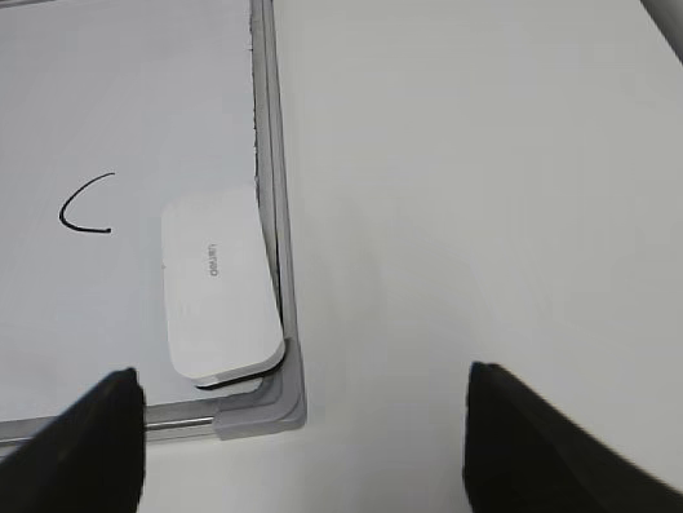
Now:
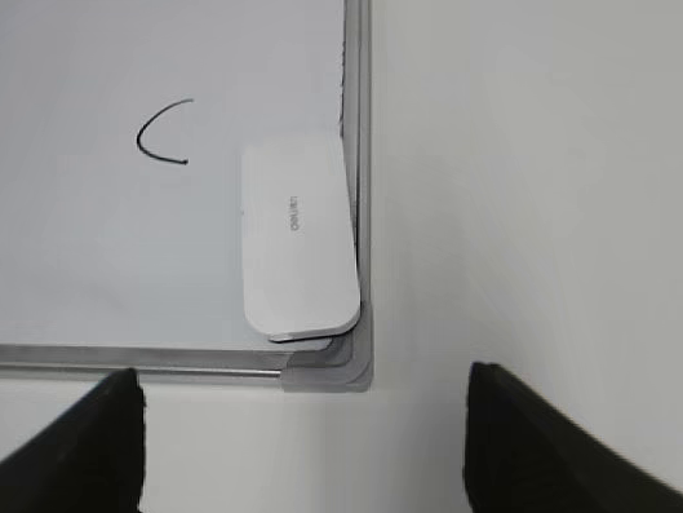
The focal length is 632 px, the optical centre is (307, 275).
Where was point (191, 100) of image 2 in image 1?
[113, 173]
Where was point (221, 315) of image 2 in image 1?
[151, 371]
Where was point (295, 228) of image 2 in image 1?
[214, 273]
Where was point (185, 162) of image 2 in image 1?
[108, 230]
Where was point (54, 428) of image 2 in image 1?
on the gripper
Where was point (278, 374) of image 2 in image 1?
[210, 420]
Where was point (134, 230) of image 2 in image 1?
[61, 300]
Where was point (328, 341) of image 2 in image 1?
[258, 382]
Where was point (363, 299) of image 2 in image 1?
[288, 336]
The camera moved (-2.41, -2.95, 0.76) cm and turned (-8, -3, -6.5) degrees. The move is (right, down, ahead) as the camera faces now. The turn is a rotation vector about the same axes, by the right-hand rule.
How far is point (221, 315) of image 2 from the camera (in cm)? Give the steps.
In image 1: (151, 371)
Lens distortion: small
Without the rotation = (151, 371) rotated by (8, 3, 6.5) degrees = (182, 266)
Parallax in y = 266 − 315 = -49 px
Pixels from centre = 266 − 275 = -9 px
Depth = (focal length × move down − pixels from centre × move ahead) ÷ parallax = (632 × (-2.95) − (-9) × 0.76) ÷ (-49) = (-1864.4 − (-6.84)) ÷ (-49) = -1857.56 ÷ (-49) = 37.9 cm
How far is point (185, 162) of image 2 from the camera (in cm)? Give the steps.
In image 1: (108, 230)
Lens distortion: small
Without the rotation = (108, 230) rotated by (8, 3, 6.5) degrees = (151, 121)
Parallax in y = 121 − 162 = -41 px
Pixels from centre = 121 − 275 = -154 px
Depth = (focal length × move down − pixels from centre × move ahead) ÷ parallax = (632 × (-2.95) − (-154) × 0.76) ÷ (-41) = (-1864.4 − (-117.04)) ÷ (-41) = -1747.36 ÷ (-41) = 42.6 cm
